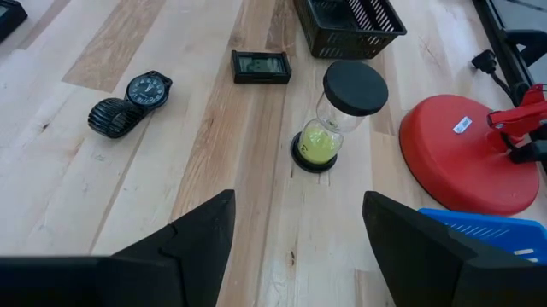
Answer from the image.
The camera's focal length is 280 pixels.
1. To put the black wristwatch dead centre, is aiming the camera a bit more to the left the correct fix?
yes
2. Would turning the camera to the right make the black wristwatch drift toward the edge of the frame?
yes
